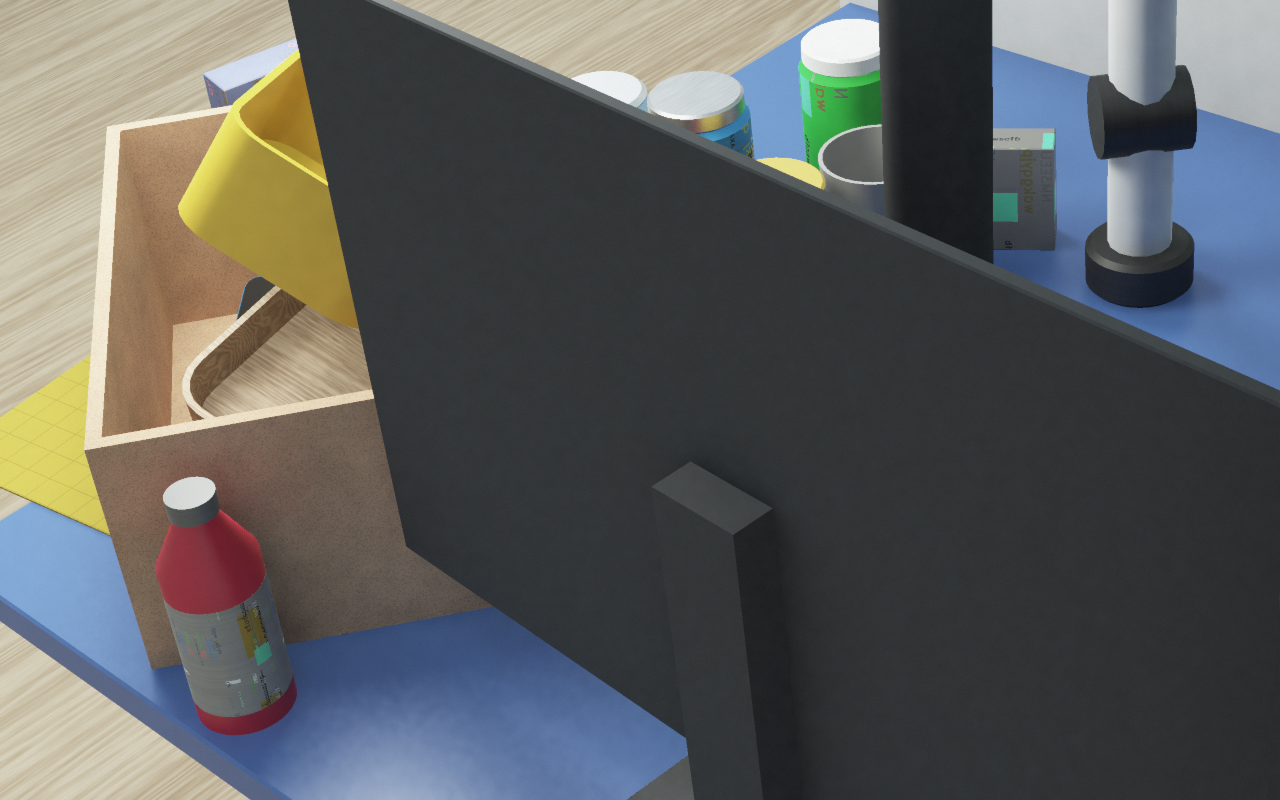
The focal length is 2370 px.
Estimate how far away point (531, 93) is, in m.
1.07
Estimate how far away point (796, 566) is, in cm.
109.0
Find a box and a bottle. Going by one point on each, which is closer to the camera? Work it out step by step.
Box: pixel (1024, 189), depth ~ 171.5 cm
Bottle: pixel (222, 614), depth ~ 135.9 cm
Depths: 135.9 < 171.5
Closer: bottle
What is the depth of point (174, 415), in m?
1.69
